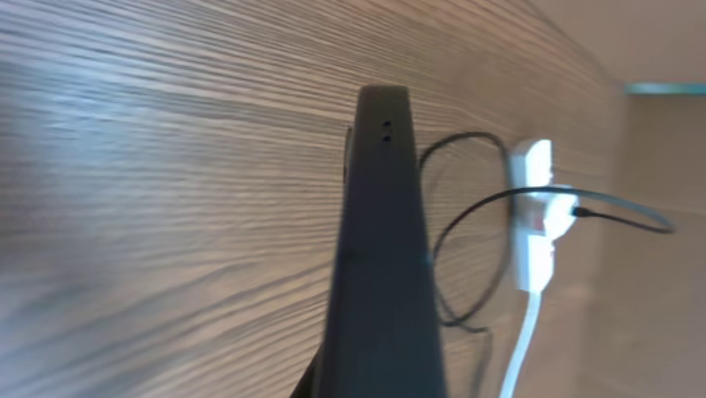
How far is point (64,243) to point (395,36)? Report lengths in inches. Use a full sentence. From point (64,243) to point (395,36) it is 10.2 in.
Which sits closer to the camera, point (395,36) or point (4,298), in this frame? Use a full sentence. Point (395,36) and point (4,298) differ in depth, and the closer of them is point (4,298).
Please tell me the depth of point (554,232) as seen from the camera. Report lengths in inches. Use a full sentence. The camera sees point (554,232) at a depth of 19.7 in.
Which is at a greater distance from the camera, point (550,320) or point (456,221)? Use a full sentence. Given point (550,320) and point (456,221), the farther one from the lens is point (550,320).
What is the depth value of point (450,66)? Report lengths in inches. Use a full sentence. In this image, the depth of point (450,66) is roughly 15.3 in.
